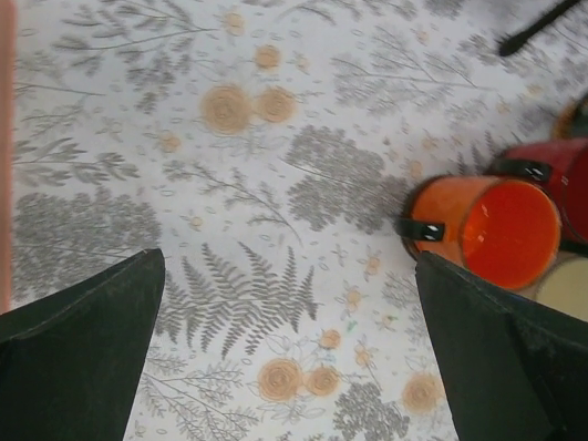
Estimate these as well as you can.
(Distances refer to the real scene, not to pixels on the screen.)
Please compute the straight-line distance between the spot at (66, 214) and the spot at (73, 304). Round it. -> about 27 centimeters
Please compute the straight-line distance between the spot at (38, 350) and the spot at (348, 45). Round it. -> about 35 centimeters
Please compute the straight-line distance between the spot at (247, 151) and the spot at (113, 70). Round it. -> about 12 centimeters
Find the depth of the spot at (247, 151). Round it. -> about 36 centimeters
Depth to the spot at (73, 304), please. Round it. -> about 9 centimeters
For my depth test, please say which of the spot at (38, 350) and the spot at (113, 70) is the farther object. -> the spot at (113, 70)
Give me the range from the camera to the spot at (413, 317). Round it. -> about 42 centimeters
